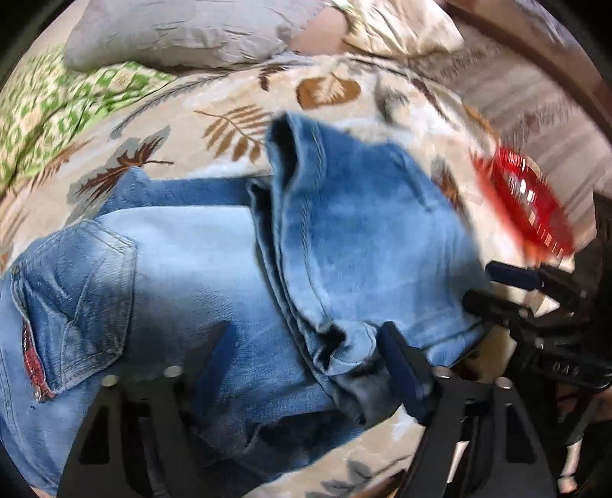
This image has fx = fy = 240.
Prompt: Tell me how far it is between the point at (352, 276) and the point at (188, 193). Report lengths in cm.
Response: 11.4

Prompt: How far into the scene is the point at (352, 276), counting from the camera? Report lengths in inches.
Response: 5.0

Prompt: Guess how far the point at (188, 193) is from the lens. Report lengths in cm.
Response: 13.5

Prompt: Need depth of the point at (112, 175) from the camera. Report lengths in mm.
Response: 178

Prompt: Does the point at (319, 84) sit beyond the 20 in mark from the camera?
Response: No

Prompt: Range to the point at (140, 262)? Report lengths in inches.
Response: 4.2

